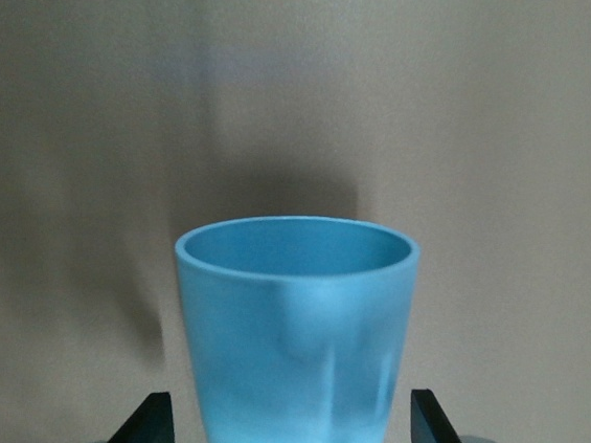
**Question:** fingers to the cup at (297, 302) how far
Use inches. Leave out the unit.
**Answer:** 2.9

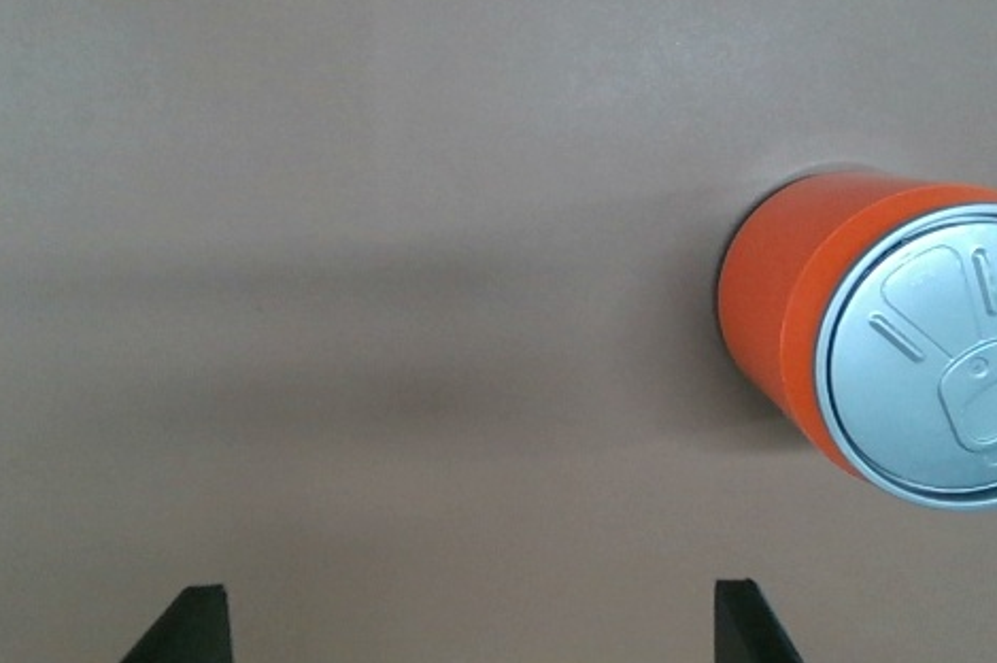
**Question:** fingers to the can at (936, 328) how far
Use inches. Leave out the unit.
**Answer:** 13.6

